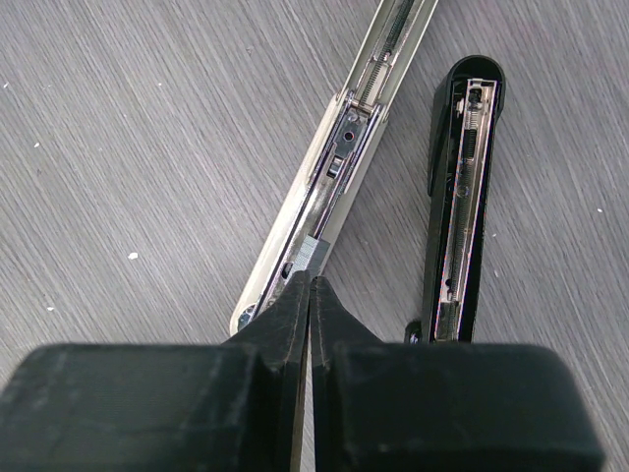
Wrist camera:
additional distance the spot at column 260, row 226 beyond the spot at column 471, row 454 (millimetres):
187
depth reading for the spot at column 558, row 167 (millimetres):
204
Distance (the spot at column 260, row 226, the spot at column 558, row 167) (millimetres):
164
